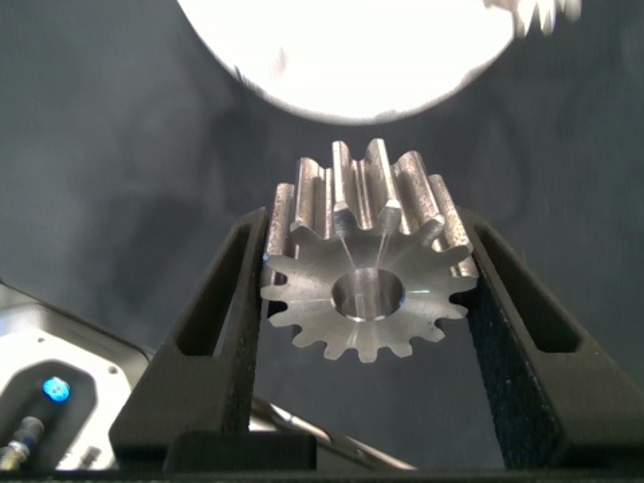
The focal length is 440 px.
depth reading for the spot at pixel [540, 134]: 19.0 centimetres
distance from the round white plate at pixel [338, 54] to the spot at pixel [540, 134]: 9.5 centimetres
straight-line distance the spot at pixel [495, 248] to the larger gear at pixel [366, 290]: 3.1 centimetres
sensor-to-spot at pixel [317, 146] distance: 19.7 centimetres
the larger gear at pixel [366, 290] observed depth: 10.5 centimetres
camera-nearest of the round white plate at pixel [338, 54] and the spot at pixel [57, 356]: the round white plate at pixel [338, 54]
